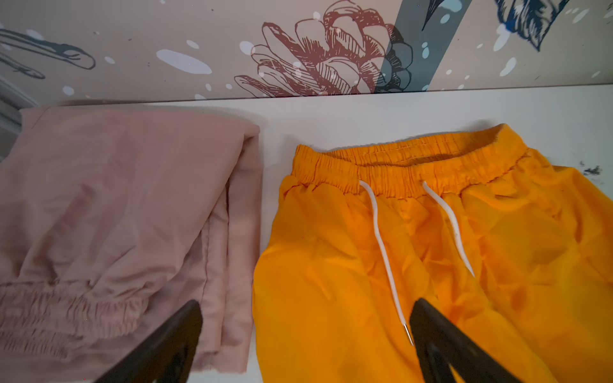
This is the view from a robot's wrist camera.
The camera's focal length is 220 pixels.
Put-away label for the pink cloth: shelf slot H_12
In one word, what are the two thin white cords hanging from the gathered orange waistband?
Drawstrings
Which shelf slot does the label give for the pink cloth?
The label gives shelf slot H_12 for the pink cloth.
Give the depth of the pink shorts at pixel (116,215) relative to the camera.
about 233 millimetres
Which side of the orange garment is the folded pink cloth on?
The left side
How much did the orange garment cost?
The photo can't tell us what the orange garment cost.
